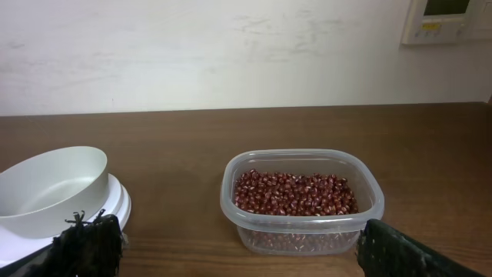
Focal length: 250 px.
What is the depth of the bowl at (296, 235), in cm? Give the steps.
Actual size ≈ 15.5 cm
Edges: (220, 202), (383, 202)
Size in pixels = 383 − 220 = 163 px
Distance = focal length × actual size / size in pixels = 250 × 15.5 / 163 = 23.8 cm
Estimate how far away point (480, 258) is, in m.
0.258
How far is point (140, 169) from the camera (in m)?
0.422
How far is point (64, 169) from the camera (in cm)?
32.1
